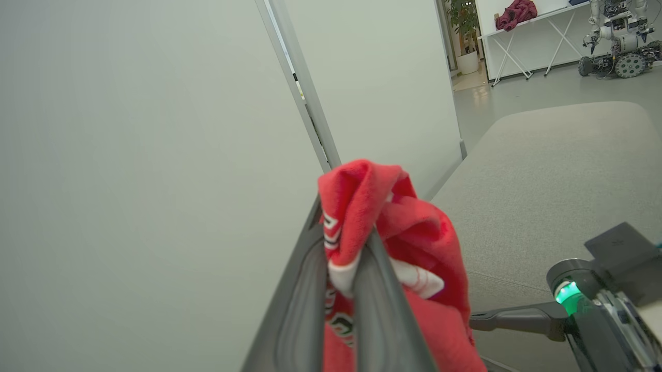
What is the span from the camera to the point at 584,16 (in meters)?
2.291

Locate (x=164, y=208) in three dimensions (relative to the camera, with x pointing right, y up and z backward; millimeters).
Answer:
(-367, -30, -539)

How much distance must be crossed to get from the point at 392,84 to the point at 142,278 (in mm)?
1025

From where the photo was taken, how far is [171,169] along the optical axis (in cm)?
53.9

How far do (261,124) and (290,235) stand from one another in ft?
1.080

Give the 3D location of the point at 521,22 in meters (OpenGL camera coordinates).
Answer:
(2.142, 1.959, -2.713)

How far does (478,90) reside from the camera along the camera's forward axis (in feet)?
11.461

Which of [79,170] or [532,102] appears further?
[532,102]

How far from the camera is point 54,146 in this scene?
407 mm

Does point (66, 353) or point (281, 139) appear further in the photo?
point (281, 139)

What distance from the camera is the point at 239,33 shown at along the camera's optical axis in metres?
0.603

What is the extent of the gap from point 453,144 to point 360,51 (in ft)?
2.644

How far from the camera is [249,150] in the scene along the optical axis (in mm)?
654

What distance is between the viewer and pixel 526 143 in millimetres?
839

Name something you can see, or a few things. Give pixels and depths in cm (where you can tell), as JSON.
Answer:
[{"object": "red garment", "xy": [413, 238]}, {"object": "grey seat", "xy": [558, 176], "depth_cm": 62.2}]

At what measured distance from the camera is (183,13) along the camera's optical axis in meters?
0.518

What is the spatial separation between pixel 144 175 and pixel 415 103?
3.443 feet

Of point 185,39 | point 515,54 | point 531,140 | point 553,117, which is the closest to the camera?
point 185,39
